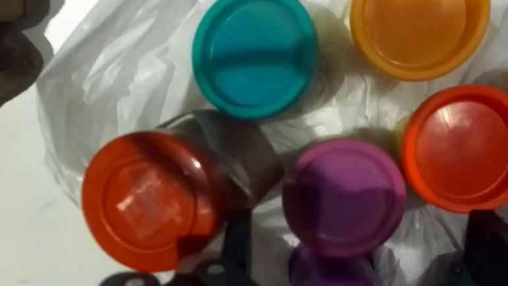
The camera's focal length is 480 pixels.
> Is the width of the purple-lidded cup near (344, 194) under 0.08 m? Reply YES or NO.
YES.
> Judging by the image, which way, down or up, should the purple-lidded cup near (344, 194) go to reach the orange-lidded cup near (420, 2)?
Up.
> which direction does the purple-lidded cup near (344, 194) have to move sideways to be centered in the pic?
Left.
